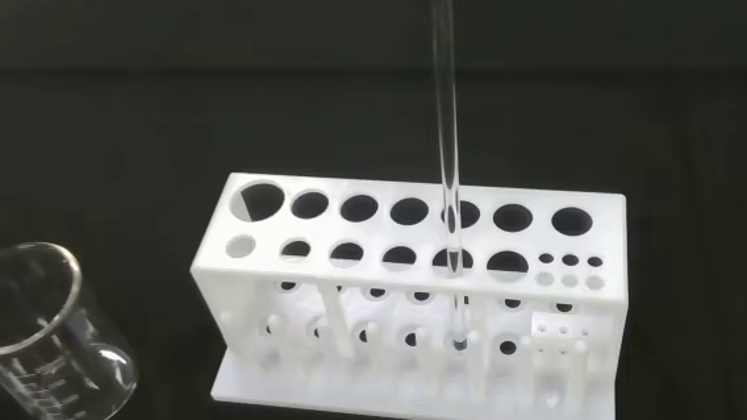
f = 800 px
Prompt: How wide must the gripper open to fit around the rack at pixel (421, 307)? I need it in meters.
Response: 0.132 meters

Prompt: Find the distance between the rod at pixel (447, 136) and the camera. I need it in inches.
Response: 14.4 inches

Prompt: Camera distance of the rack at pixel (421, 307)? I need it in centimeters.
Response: 49.8 centimeters

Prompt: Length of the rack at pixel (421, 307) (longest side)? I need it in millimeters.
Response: 225 millimeters

